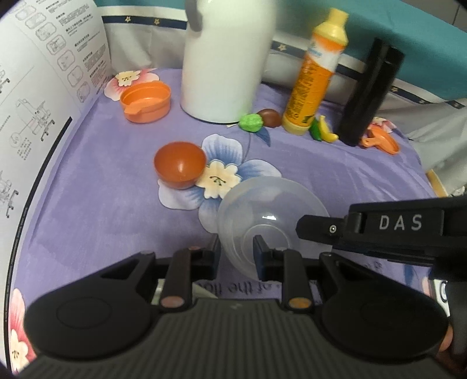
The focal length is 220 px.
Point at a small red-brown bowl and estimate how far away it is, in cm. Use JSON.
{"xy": [180, 165], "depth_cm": 27.4}
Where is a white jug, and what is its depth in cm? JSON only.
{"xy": [225, 58], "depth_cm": 27.5}
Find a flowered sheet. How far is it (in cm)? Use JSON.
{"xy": [102, 189], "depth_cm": 24.5}
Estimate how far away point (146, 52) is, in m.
0.40
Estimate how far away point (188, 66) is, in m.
0.30
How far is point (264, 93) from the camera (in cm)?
44.3
